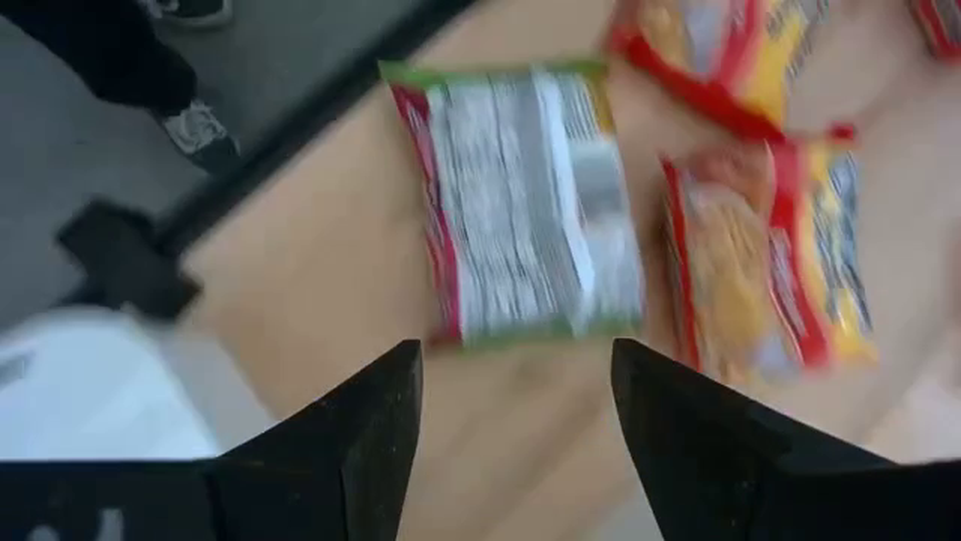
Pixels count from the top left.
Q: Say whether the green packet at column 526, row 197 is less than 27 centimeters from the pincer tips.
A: yes
